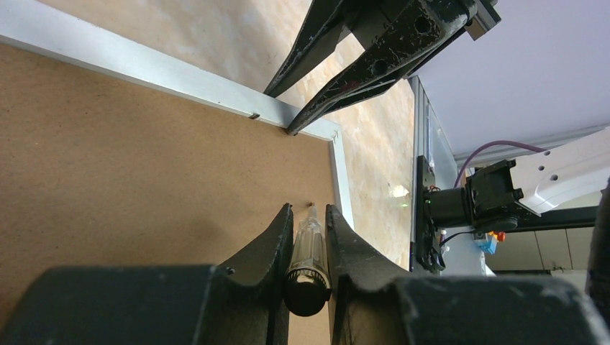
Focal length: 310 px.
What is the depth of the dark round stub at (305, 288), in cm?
8.8
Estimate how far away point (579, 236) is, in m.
3.727
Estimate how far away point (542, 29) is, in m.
0.548
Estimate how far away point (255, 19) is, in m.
0.247
